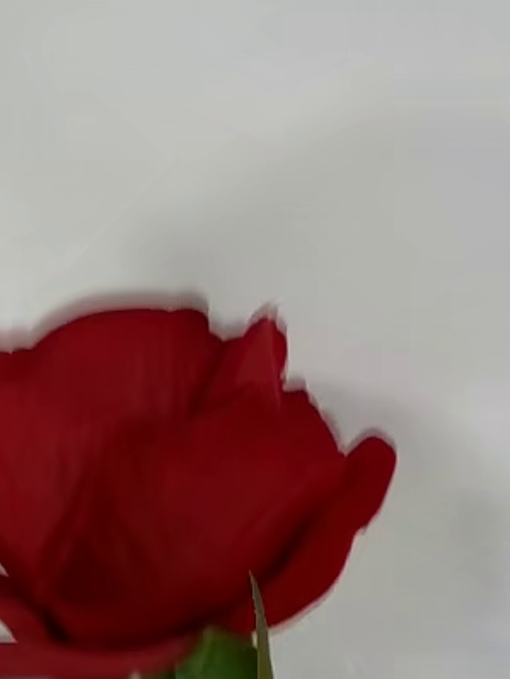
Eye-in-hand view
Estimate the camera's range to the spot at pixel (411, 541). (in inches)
Its depth is about 6.8 in.
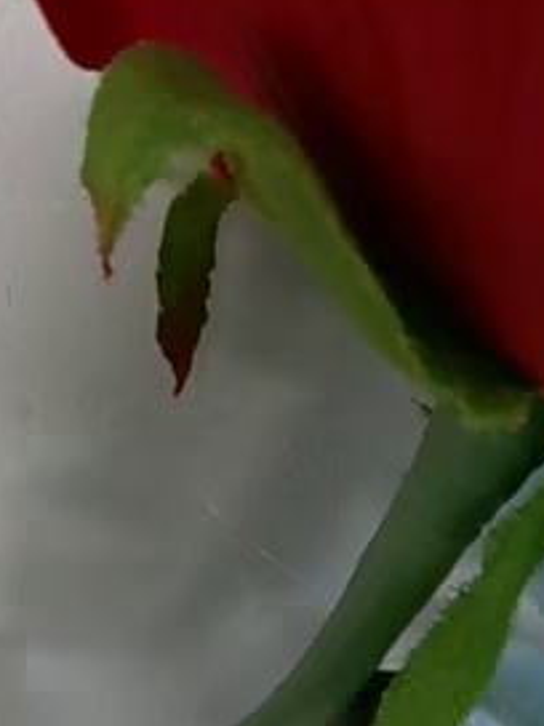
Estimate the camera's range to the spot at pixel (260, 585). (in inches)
Its depth is about 5.0 in.
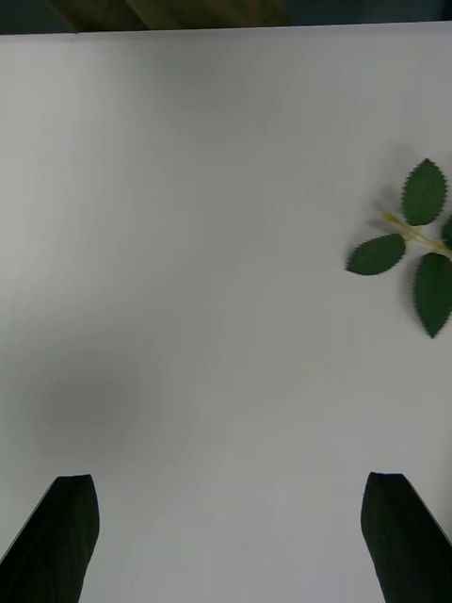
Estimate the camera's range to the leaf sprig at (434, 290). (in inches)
Its depth is about 10.3 in.
